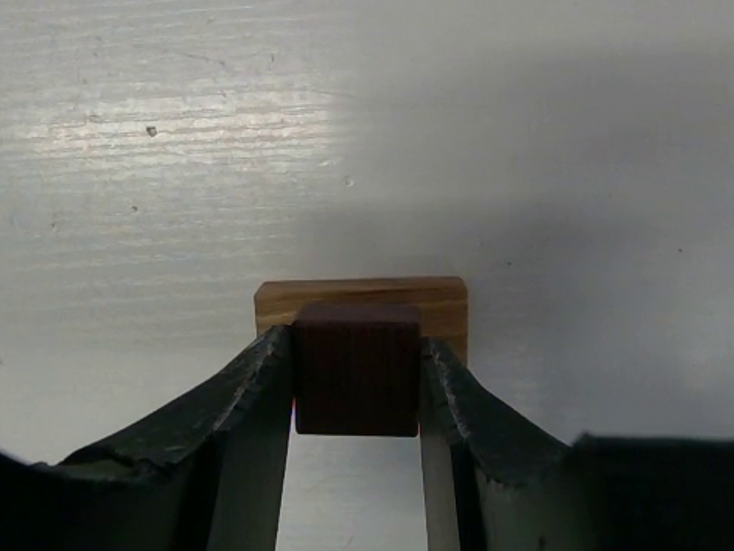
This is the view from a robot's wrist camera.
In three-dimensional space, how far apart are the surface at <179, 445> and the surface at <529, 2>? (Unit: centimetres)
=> About 14.9 centimetres.
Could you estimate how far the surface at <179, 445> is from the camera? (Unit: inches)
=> About 3.1 inches.
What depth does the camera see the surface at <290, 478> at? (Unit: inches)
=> About 7.8 inches.
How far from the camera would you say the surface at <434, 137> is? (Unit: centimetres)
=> About 17.5 centimetres.
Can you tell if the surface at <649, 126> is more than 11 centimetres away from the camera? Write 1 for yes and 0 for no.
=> 1
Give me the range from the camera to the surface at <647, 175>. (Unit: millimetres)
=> About 177 millimetres.
